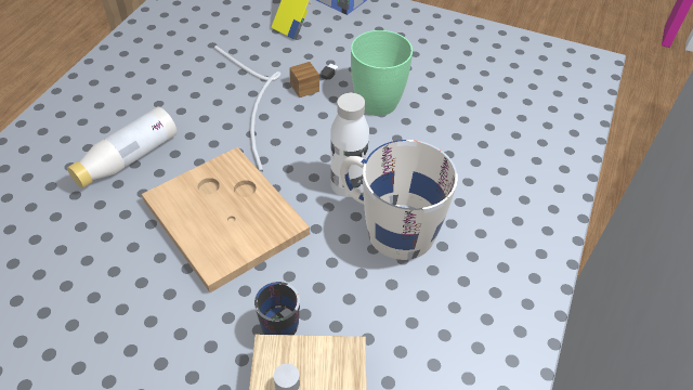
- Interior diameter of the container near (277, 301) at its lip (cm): 4
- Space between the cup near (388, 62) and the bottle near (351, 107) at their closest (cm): 9
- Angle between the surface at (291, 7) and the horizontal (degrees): 52
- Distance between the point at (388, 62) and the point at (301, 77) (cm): 12
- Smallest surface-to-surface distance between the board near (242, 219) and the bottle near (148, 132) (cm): 5
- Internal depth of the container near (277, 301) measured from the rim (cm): 4
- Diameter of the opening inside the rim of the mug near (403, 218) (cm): 9
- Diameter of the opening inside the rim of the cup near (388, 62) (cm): 8
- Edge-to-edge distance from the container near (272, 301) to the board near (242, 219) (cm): 6
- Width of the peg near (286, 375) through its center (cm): 2
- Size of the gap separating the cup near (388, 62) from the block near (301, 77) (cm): 5
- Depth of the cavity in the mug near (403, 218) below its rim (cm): 10
